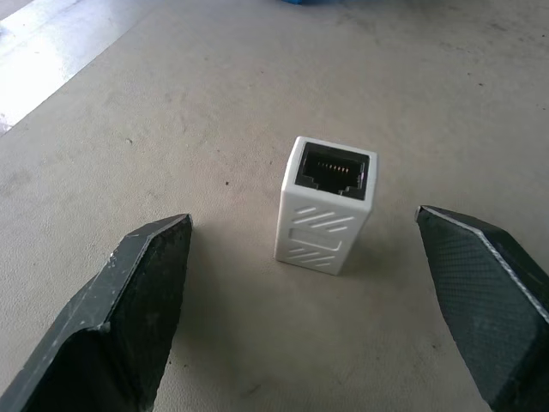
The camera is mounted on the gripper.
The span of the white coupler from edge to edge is 2.0 centimetres.
